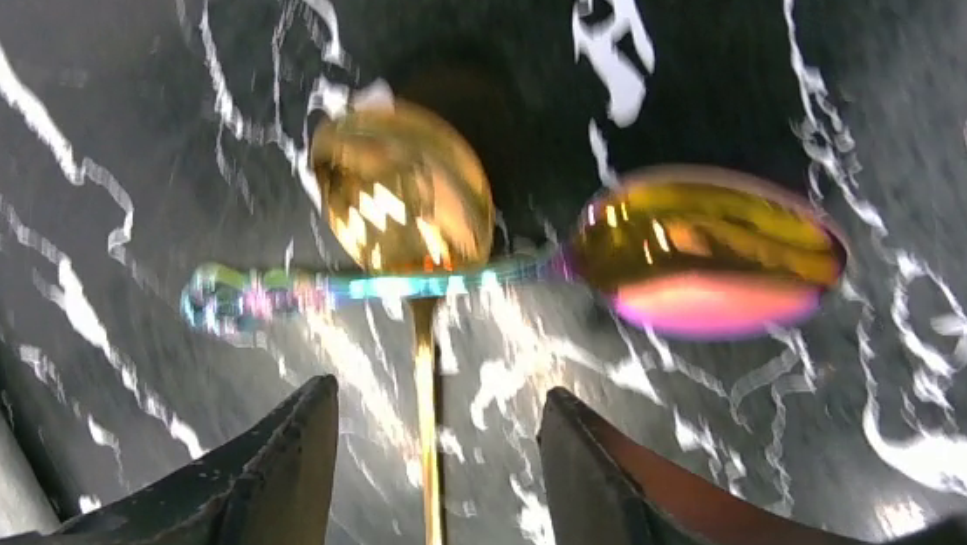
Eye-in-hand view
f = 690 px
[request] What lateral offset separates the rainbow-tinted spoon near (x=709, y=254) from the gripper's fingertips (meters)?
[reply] I'd say 0.050 meters to the right.
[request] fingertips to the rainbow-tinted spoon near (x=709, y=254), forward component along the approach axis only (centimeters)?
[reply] 0.5 centimeters.
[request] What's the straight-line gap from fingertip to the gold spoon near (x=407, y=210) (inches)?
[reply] Roughly 1.7 inches.
